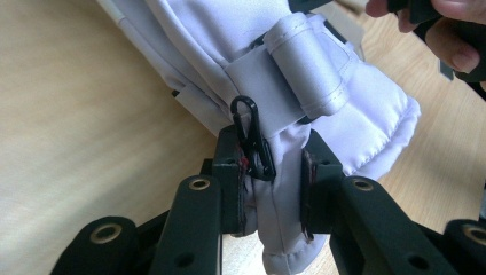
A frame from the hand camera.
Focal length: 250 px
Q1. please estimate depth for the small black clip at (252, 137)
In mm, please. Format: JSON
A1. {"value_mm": 86}

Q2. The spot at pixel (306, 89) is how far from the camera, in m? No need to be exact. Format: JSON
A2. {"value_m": 0.07}

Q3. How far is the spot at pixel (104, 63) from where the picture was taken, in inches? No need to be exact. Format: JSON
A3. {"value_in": 6}

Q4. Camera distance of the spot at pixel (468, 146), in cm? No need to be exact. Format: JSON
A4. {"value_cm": 28}

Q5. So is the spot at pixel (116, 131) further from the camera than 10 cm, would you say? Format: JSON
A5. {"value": true}

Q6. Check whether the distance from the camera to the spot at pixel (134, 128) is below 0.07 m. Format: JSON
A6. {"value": false}

